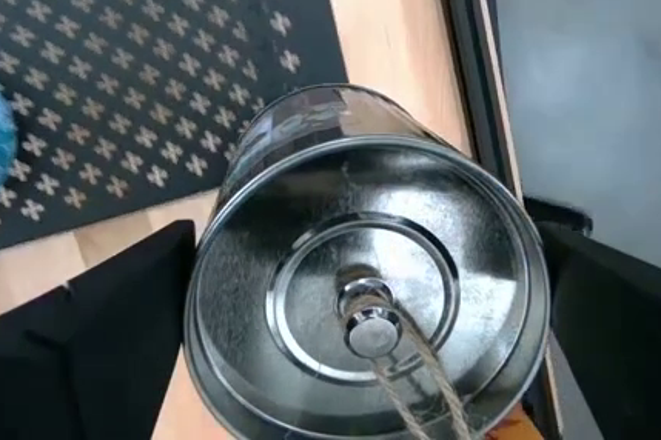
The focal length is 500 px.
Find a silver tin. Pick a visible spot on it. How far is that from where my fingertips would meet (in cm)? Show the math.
Where the fingertips would meet: pixel (372, 249), depth: about 10.9 cm
Silver tin: pixel (353, 202), depth: about 9.5 cm
Forward = object depth - fingertip depth = 9.5 - 10.9 = -1.4 cm
Right of the fingertips: about -0.5 cm
Down from the fingertips: about -1.1 cm
Straight-line distance = sqrt(forward^2 + right^2 + down^2) = sqrt((-1.4)^2 + (-0.5)^2 + (-1.1)^2) = 1.8 cm
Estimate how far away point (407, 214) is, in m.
0.097
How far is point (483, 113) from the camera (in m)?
0.369
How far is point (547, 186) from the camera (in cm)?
139.8
